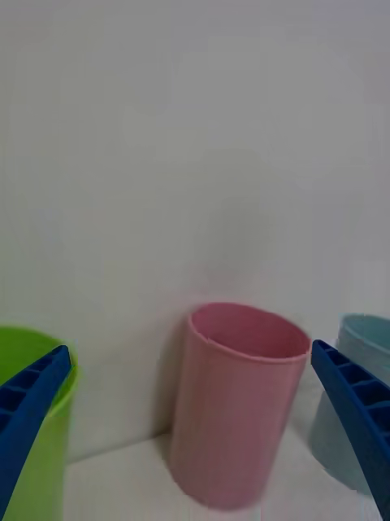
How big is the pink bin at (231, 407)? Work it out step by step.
Actual size ≈ 26.2 cm
Edge pixels: (189, 495), (251, 307)
Apparent size = √((251 - 189)² + (495 - 307)²) = 198 px
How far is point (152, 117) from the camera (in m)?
0.366
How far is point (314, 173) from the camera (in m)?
0.510
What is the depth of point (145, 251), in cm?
40.6
